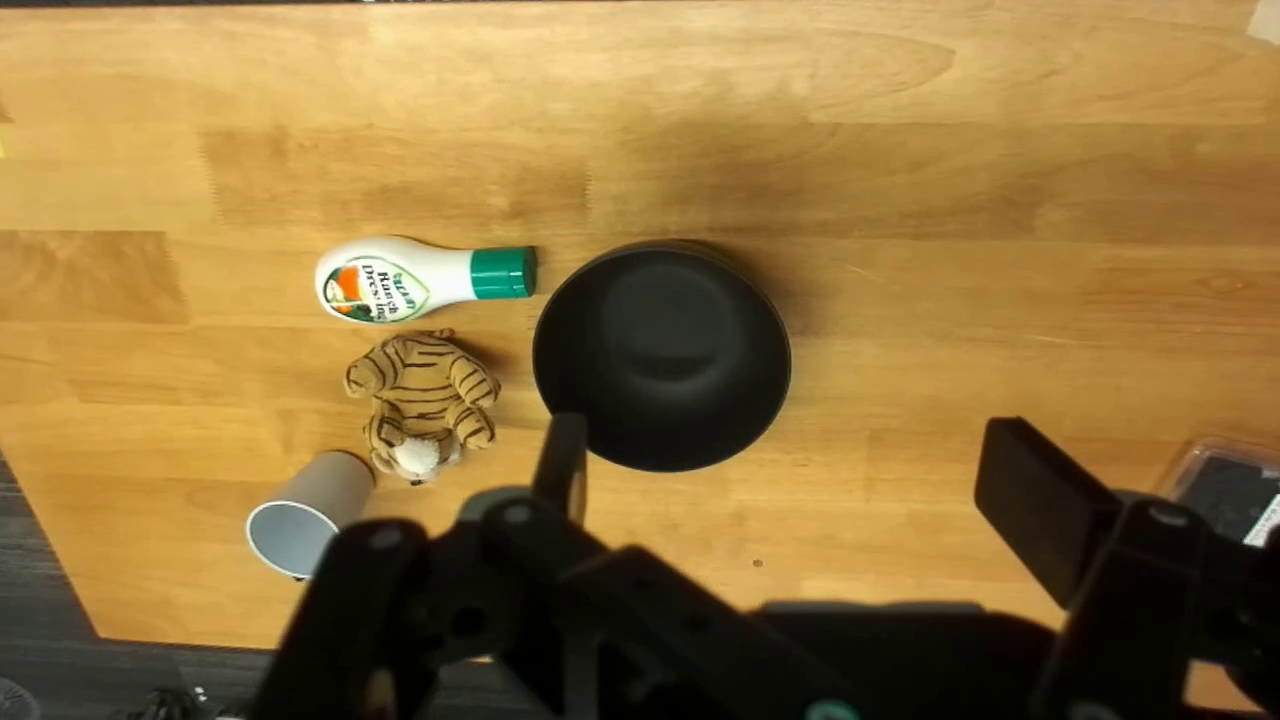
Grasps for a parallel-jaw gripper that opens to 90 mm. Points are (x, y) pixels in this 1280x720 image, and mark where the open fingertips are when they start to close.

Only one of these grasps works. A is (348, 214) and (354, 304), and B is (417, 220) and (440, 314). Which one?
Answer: B

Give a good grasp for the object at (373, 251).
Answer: [[426, 222], [443, 316]]

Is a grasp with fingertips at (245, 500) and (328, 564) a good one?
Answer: Yes

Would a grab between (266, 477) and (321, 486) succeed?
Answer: No

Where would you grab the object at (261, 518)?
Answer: [[285, 472], [329, 555]]

